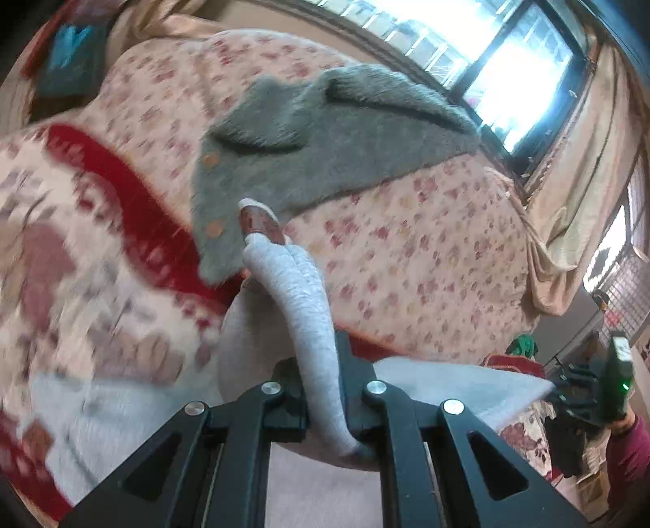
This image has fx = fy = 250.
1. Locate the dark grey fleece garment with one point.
(325, 146)
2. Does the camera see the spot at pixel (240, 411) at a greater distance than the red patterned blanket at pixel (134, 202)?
No.
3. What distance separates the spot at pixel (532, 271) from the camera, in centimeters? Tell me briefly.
It's about 63 centimetres away.
